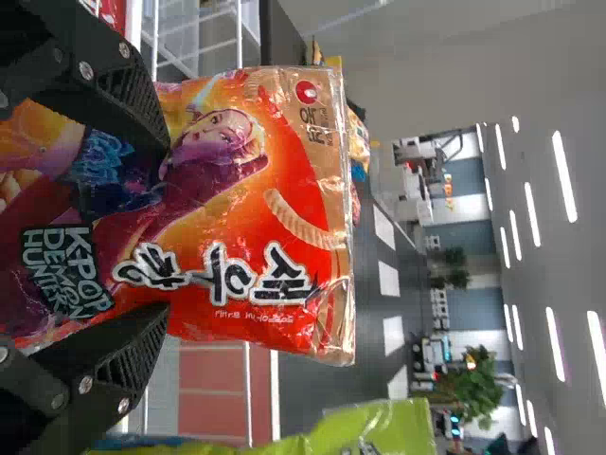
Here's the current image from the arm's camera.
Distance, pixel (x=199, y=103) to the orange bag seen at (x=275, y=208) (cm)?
Close to 6.3 cm.
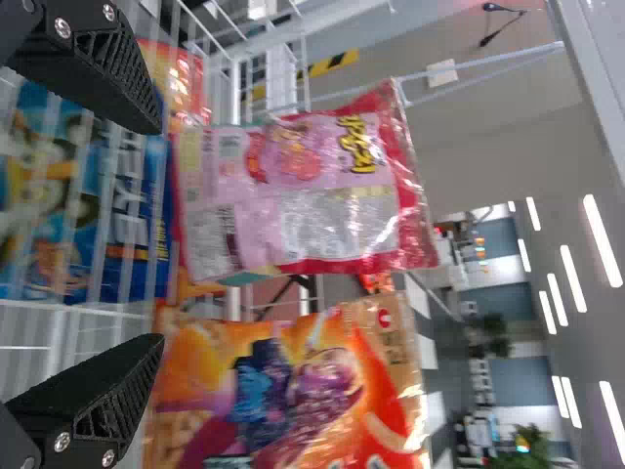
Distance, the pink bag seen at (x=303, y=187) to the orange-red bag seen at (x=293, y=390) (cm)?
Close to 15.1 cm.
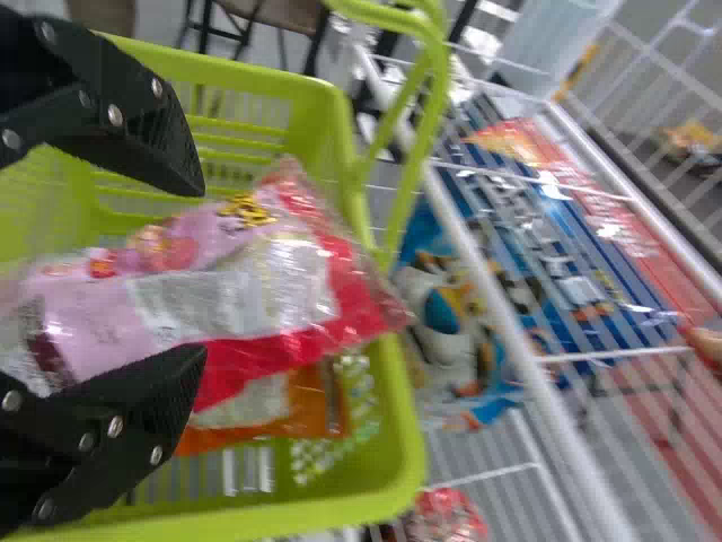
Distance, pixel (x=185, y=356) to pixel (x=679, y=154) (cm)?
Close to 144.6 cm.
